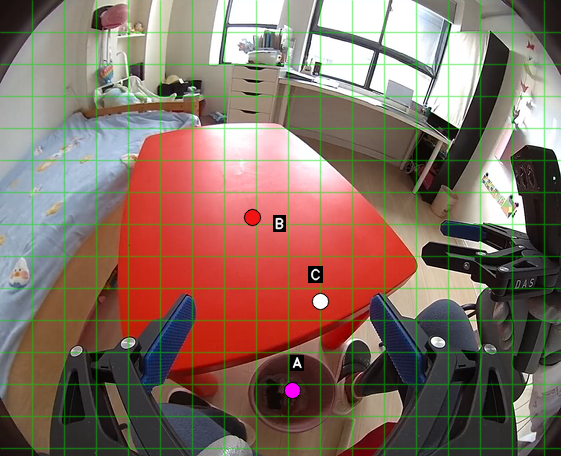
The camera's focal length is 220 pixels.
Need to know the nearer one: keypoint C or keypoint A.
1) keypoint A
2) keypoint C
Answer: 2
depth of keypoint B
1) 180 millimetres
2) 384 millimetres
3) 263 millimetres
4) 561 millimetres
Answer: 2
